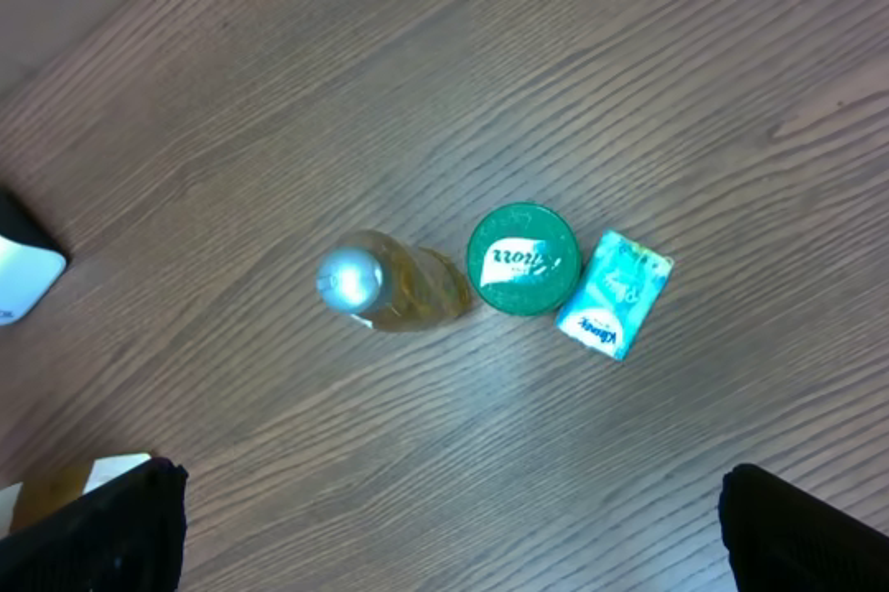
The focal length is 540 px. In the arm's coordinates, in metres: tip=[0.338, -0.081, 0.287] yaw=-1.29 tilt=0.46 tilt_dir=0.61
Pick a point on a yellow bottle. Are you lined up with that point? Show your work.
Yellow bottle: at (389, 282)
Spot straight below the gripper: (532, 346)
Gap right in the image ≈ -0.058 m
Gap up in the image ≈ 0.042 m
Image right, in the arm's axes = (cos(yaw), sin(yaw)) = (cos(-1.29), sin(-1.29)) = (0.277, -0.961)
Image up, in the arm's axes = (-sin(yaw), cos(yaw)) = (0.961, 0.277)
Move = gap right × image right + gap up × image up = -0.058 × (0.277, -0.961) + 0.042 × (0.961, 0.277) = (0.024, 0.067) m
Target = tip + move = (0.338, -0.081) + (0.024, 0.067) = (0.362, -0.014) m
Length of the move = √(0.024² + 0.067²) = 0.071 m
Lined up (within 0.02 m)? 0.071 ≥ 0.02, so no
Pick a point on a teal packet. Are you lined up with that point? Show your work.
Teal packet: at (605, 313)
Spot straight below the gripper: (532, 346)
Gap right in the image ≈ 0.048 m
Gap up in the image ≈ 0.025 m
Image right, in the arm's axes = (cos(yaw), sin(yaw)) = (cos(-1.29), sin(-1.29)) = (0.277, -0.961)
Image up, in the arm's axes = (-sin(yaw), cos(yaw)) = (0.961, 0.277)
Move = gap right × image right + gap up × image up = 0.048 × (0.277, -0.961) + 0.025 × (0.961, 0.277) = (0.037, -0.039) m
Target = tip + move = (0.338, -0.081) + (0.037, -0.039) = (0.375, -0.120) m
Length of the move = √(0.037² + (-0.039)²) = 0.054 m
Lined up (within 0.02 m)? 0.054 ≥ 0.02, so no
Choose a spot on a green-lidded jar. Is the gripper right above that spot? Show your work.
Green-lidded jar: at (524, 254)
Spot straight below the gripper: (532, 346)
Gap right in the image ≈ -0.001 m
Gap up in the image ≈ 0.059 m
Image right, in the arm's axes = (cos(yaw), sin(yaw)) = (cos(-1.29), sin(-1.29)) = (0.277, -0.961)
Image up, in the arm's axes = (-sin(yaw), cos(yaw)) = (0.961, 0.277)
Move = gap right × image right + gap up × image up = -0.001 × (0.277, -0.961) + 0.059 × (0.961, 0.277) = (0.056, 0.017) m
Target = tip + move = (0.338, -0.081) + (0.056, 0.017) = (0.394, -0.064) m
Length of the move = √(0.056² + 0.017²) = 0.059 m
Lined up (within 0.02 m)? 0.059 ≥ 0.02, so no
